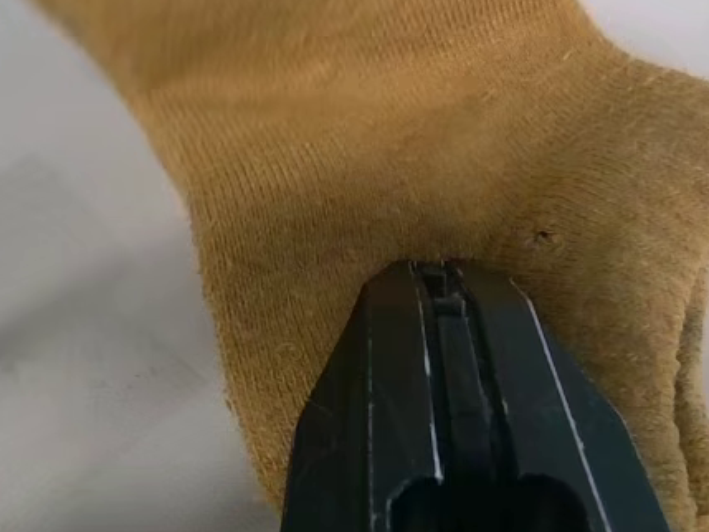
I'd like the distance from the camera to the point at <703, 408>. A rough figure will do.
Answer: 89 mm
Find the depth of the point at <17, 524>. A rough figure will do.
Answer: 91 mm
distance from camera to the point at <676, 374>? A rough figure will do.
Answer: 89 mm
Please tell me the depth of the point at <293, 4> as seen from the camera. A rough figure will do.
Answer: 102 mm
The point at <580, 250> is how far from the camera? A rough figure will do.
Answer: 90 mm
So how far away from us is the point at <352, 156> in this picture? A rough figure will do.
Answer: 99 mm
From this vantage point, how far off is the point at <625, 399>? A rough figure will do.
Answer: 82 mm
